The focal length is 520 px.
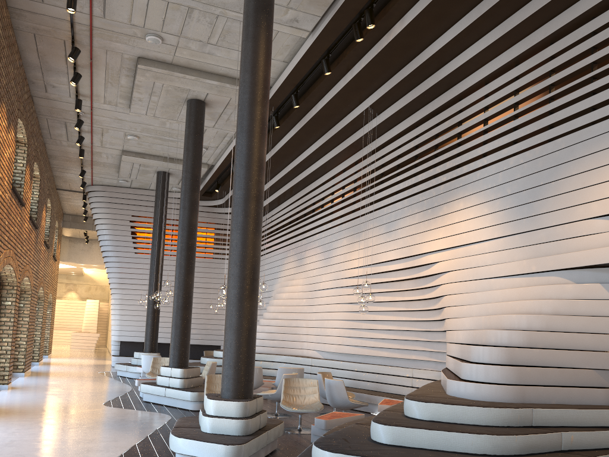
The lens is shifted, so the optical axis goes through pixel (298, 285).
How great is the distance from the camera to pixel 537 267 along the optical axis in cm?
630

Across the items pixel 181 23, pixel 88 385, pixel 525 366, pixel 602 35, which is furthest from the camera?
pixel 88 385

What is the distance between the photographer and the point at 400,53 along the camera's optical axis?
26.1 ft

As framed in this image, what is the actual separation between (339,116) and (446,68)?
288cm

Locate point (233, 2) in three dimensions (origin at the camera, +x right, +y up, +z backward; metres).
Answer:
(-0.90, 3.93, -7.29)

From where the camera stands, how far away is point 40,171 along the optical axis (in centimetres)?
1358

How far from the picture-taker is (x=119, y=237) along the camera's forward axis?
18.0 m

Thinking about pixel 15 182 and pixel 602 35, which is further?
pixel 15 182

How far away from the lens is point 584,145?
588 centimetres

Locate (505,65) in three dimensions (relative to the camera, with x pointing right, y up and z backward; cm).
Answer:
(281, 299, -712)

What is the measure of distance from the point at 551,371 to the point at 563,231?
1.81 meters

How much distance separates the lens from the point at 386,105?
9364mm

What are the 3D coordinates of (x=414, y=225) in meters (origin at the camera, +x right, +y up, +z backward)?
(1.99, 1.01, -8.95)

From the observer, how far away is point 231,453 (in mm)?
5177

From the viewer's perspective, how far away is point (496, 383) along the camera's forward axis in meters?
5.27

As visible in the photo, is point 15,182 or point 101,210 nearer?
point 15,182

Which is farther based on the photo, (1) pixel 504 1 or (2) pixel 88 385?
(2) pixel 88 385

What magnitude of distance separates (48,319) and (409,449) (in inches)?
779

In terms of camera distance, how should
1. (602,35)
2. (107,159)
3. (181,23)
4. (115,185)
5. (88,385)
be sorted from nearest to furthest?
(602,35), (181,23), (88,385), (107,159), (115,185)

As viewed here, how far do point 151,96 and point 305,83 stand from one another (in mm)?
3132

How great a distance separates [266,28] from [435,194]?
375 centimetres

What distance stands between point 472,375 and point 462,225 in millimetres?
3112

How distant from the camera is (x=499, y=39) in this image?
684 cm
